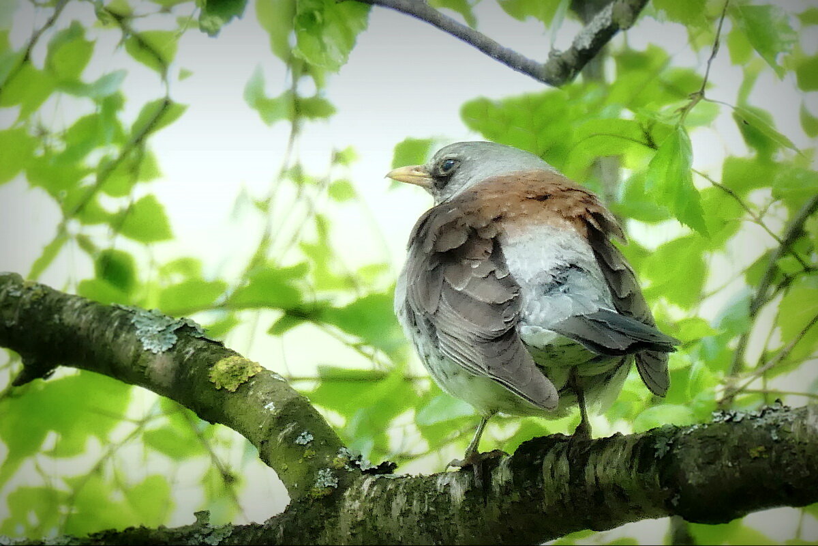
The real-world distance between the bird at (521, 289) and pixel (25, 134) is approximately three hundred sixty-six millimetres.
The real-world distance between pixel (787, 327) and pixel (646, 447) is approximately two hundred twenty-four millimetres.
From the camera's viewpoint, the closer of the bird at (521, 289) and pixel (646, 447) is pixel (646, 447).
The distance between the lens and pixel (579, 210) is four hundred eighty-three millimetres.
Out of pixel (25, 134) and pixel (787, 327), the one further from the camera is pixel (25, 134).
